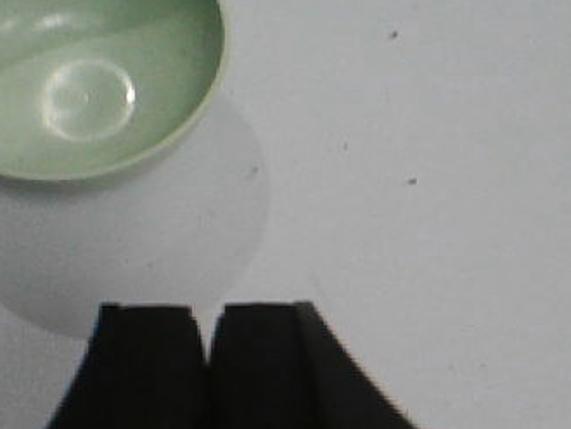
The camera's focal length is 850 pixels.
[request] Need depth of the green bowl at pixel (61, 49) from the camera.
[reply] Roughly 39.8 centimetres
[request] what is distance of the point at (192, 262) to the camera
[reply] Roughly 36.1 centimetres
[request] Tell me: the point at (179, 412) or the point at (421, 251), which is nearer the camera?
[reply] The point at (179, 412)
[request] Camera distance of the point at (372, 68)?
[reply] Roughly 41.1 centimetres
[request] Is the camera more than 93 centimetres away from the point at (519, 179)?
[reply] No
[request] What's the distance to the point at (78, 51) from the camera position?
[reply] Roughly 39.9 centimetres
